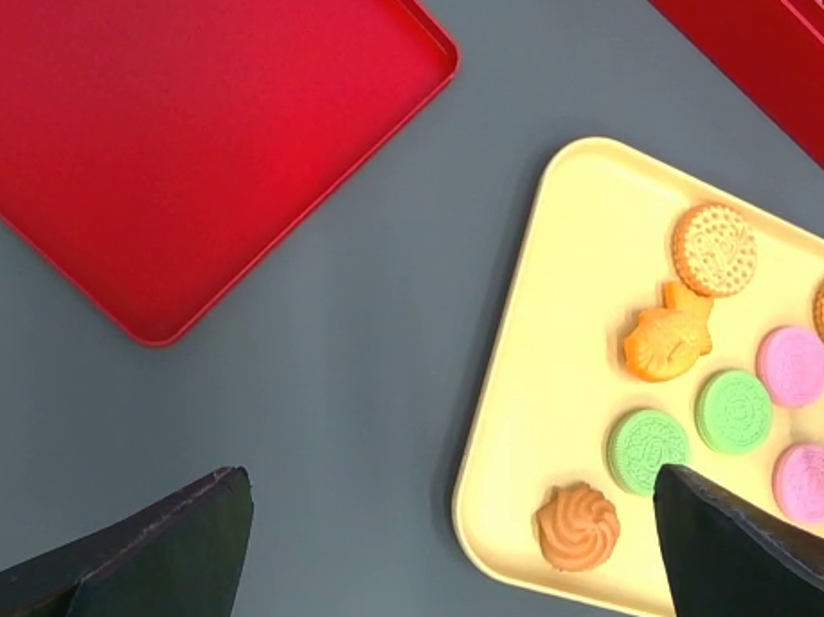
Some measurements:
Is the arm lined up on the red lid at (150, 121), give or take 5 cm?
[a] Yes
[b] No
b
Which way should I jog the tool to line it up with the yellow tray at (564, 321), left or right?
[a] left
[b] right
b
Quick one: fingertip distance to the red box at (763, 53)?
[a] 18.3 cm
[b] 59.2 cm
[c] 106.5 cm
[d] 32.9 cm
d
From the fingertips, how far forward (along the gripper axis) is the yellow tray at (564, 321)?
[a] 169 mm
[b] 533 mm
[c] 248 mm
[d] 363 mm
a
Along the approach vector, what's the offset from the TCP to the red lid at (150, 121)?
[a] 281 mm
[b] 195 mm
b
